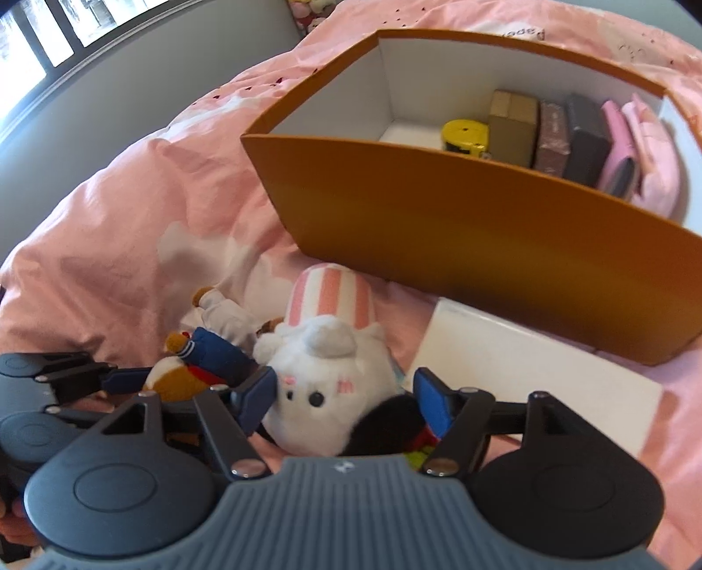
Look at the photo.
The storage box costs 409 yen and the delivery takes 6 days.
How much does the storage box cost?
409 yen

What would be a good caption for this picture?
A gripper reaches toward plush toys beside an open box on a pink bedspread.

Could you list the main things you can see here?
An open box with small items inside, some soft toys, a flat white object and a black and grey gripper, all over pink bedding.

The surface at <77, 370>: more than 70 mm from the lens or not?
Yep

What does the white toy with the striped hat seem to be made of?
Soft plush fabric

